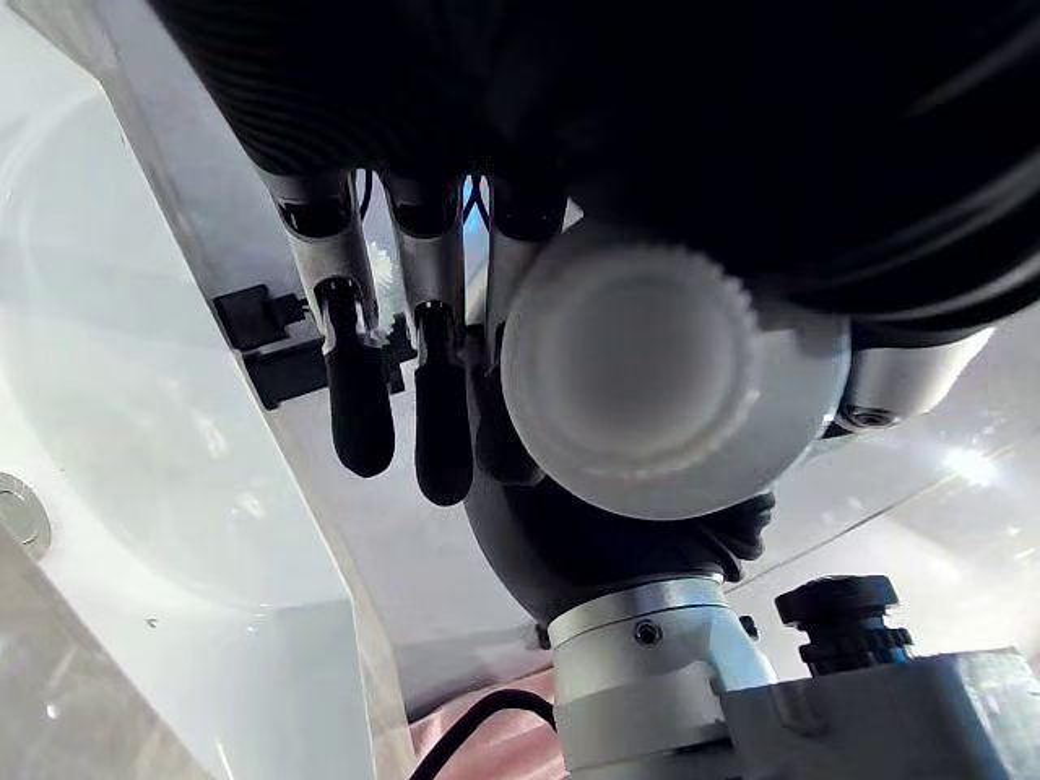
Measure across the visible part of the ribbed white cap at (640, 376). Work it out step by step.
True span ≈ 7.0 cm
Edge pixels: (507, 318), (804, 449)
Apparent span = sqrt((804 - 507)^2 + (449 - 318)^2) = 325 px
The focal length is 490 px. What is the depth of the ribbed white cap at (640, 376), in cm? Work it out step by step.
Distance from the camera = focal length * true span / apparent span = 490 * 7.0 / 325 = 10.6 cm
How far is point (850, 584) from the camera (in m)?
0.28
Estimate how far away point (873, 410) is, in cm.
12.6
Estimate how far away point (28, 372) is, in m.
0.29
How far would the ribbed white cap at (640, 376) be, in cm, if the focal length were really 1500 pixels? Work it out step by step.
Distance from the camera = focal length * true span / apparent span = 1500 * 7.0 / 325 = 32.3 cm
